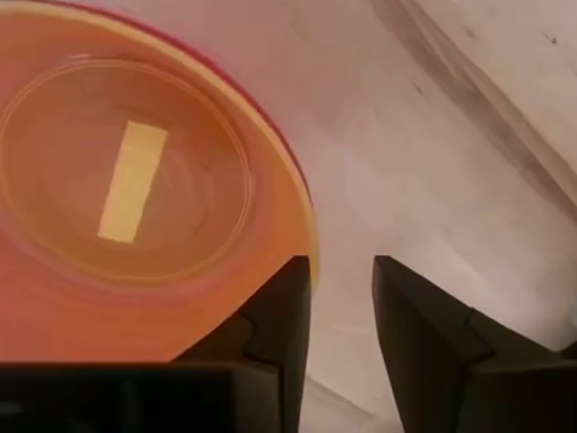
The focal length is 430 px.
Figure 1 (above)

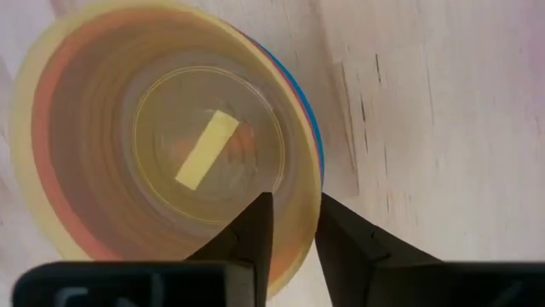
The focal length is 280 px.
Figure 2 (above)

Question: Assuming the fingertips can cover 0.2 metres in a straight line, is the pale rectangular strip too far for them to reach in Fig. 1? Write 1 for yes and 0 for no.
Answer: 0

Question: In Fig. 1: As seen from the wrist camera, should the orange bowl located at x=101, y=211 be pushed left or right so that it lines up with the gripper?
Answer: Right.

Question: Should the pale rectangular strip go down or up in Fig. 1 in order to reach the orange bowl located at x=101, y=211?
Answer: Down.

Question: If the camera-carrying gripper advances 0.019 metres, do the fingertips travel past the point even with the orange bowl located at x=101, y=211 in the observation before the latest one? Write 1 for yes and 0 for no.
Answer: 0

